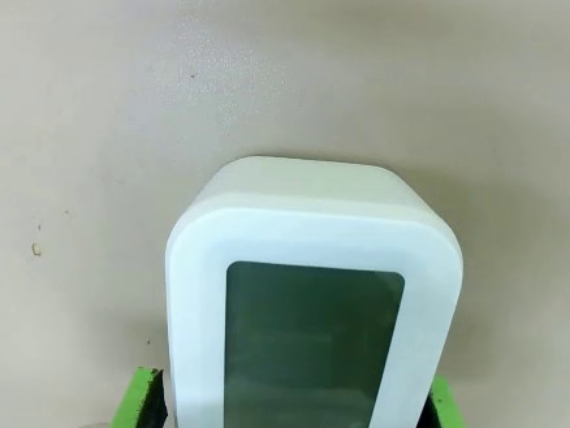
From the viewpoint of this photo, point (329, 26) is 13 cm away.
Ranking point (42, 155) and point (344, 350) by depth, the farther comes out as point (42, 155).
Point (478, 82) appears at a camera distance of 13 cm.
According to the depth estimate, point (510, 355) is 17 cm from the camera.
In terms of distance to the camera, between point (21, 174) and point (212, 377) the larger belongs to point (21, 174).
